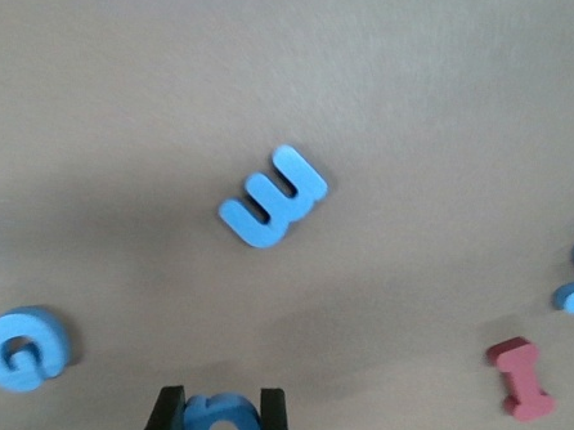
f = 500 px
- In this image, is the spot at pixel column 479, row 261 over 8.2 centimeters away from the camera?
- Yes.
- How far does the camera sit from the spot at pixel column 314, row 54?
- ~18.3 centimeters.
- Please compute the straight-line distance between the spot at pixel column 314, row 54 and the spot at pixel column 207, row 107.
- ~4.3 centimeters.
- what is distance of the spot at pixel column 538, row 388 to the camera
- ~20.0 centimeters.
